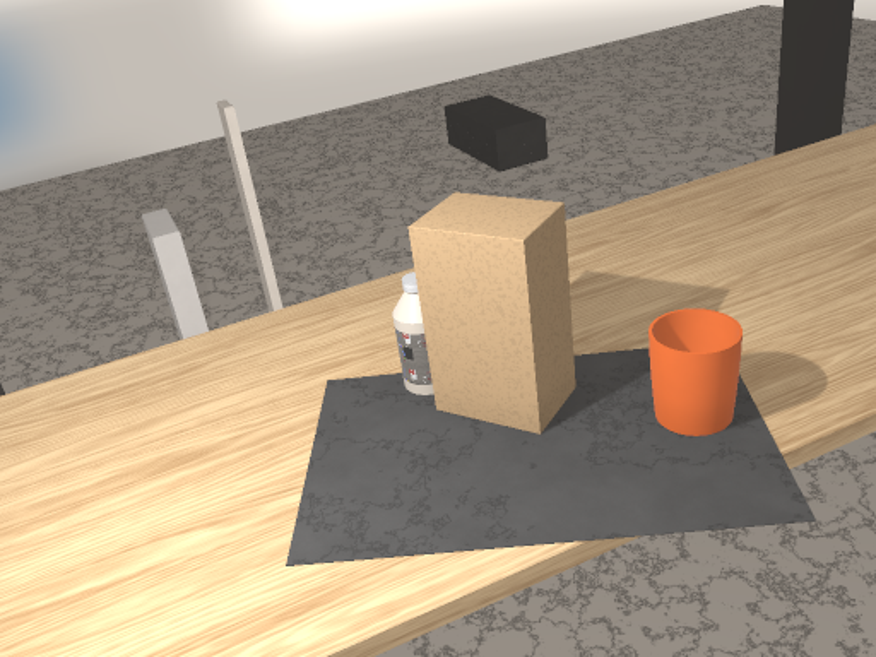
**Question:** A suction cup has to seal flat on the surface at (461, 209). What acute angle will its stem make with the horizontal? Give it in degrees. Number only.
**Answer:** 90

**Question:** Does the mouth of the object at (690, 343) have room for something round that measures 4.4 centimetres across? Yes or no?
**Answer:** yes

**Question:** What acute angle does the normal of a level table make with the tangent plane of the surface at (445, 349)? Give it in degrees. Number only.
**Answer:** 0

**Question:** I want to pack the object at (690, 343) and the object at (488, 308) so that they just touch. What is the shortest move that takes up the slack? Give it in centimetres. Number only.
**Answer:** 9.7

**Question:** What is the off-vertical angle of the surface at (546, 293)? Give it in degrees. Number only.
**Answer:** 0

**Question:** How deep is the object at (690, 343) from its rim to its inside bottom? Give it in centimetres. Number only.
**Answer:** 10.5

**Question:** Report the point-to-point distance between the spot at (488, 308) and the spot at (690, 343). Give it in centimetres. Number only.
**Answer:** 24.4

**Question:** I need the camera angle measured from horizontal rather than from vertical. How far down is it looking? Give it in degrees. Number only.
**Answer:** 29

